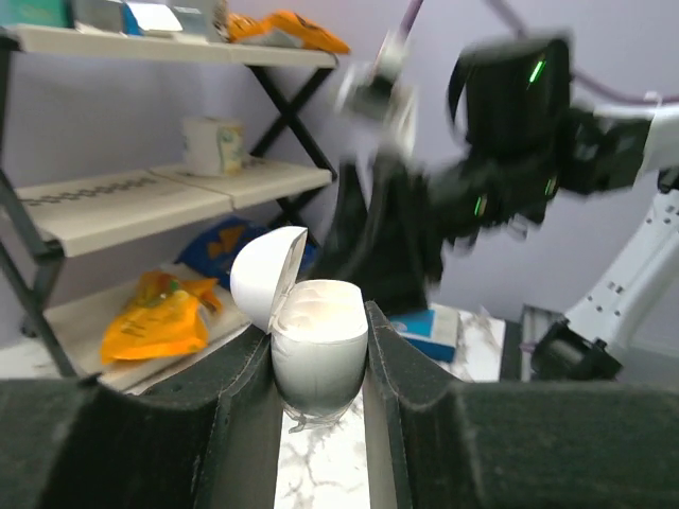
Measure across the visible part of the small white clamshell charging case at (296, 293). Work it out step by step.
Actual span ≈ 5.0 cm
Opposite edges: (266, 233), (350, 402)
Apparent span = sqrt((350 - 266)^2 + (402 - 233)^2) = 189 px
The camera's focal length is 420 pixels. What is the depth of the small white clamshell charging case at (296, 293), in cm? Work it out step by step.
Depth = focal length * actual span / apparent span = 420 * 5.0 / 189 = 11.1 cm
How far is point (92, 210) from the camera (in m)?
0.545
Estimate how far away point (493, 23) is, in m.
0.662
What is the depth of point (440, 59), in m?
0.712
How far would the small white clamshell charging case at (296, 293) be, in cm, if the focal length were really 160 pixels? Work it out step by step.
Depth = focal length * actual span / apparent span = 160 * 5.0 / 189 = 4.2 cm
